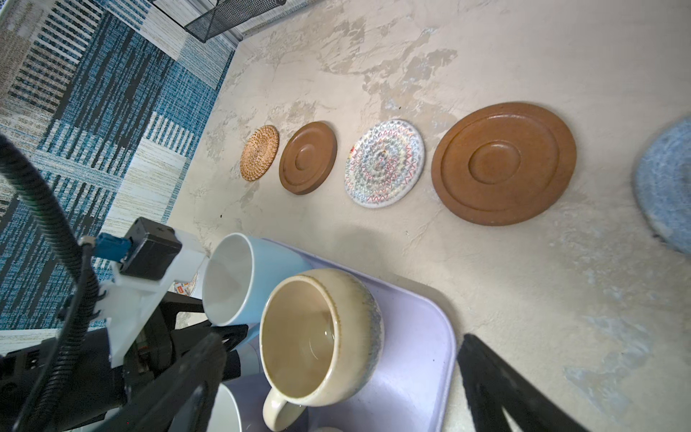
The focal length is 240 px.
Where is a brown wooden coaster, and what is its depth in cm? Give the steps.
Location: (505, 155)
Endpoints: (480, 109), (528, 218)
Span in pixels = sqrt((528 - 480)^2 + (218 - 109)^2) = 119 px
Actual span ≈ 10.9 cm
Depth = focal length * actual span / span in pixels = 240 * 10.9 / 119 = 22.0 cm
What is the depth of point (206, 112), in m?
0.73
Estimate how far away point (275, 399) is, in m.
0.21
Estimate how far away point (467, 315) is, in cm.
21.0
